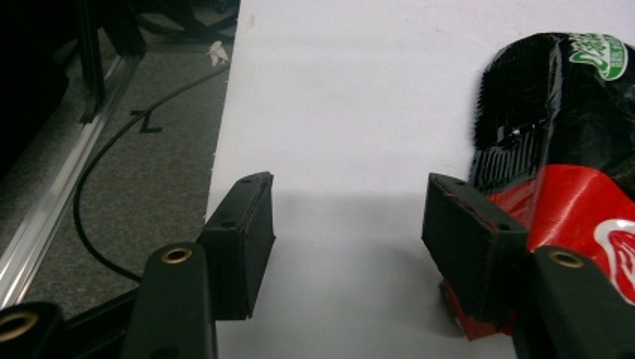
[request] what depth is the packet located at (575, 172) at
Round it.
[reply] 9 cm
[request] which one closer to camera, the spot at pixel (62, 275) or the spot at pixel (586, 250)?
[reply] The spot at pixel (586, 250)
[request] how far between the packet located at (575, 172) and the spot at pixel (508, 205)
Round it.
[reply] 2 cm
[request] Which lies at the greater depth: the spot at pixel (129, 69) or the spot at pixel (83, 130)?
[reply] The spot at pixel (129, 69)
